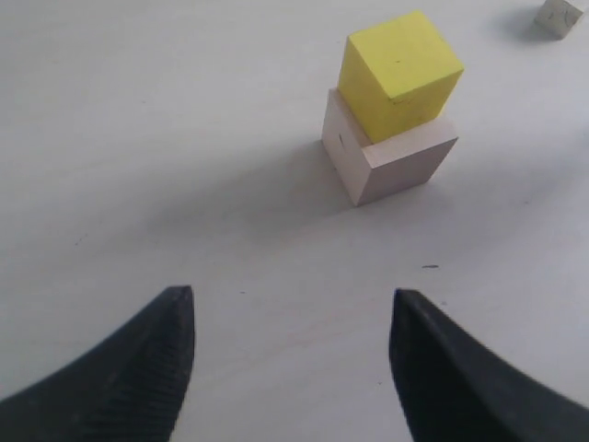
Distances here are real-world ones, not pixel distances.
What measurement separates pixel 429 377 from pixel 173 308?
0.184 feet

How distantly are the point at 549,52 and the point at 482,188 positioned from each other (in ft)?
0.637

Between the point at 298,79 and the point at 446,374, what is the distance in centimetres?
42.0

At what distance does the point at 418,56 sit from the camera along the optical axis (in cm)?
31.2

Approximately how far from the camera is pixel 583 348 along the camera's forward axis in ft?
1.214

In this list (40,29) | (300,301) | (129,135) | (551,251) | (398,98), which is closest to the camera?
(398,98)

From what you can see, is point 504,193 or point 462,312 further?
point 504,193

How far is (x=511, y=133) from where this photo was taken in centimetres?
45.4

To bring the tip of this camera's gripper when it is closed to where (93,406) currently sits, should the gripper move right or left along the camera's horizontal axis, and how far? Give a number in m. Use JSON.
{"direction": "left", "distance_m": 0.030}

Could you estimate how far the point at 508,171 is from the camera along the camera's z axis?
17.16 inches

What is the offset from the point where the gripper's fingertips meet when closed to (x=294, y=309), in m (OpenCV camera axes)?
(0.000, 0.058, 0.256)

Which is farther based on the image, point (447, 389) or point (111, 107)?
point (111, 107)

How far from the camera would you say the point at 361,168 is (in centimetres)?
36.5

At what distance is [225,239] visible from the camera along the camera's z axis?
39.8 centimetres

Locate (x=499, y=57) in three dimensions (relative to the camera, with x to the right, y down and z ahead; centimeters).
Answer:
(22.4, -15.5, 49.4)

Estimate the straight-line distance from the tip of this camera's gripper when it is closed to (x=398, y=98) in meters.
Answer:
0.221

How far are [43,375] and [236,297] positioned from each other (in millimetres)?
154

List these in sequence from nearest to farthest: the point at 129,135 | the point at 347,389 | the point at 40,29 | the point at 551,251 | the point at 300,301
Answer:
the point at 347,389
the point at 300,301
the point at 551,251
the point at 129,135
the point at 40,29

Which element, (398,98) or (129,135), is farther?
(129,135)

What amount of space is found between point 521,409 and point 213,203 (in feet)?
1.186

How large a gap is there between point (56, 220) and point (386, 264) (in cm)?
29.1

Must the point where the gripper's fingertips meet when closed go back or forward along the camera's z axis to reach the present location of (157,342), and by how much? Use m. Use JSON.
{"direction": "back", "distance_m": 0.029}

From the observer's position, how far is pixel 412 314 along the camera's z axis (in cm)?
10.2

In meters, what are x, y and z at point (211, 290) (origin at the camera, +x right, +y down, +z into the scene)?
(-0.068, 0.075, 0.379)

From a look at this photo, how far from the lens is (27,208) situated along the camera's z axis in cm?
40.4

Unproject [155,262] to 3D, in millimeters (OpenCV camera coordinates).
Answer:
(-116, 53, 387)

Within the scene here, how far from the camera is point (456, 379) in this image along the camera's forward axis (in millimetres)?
80
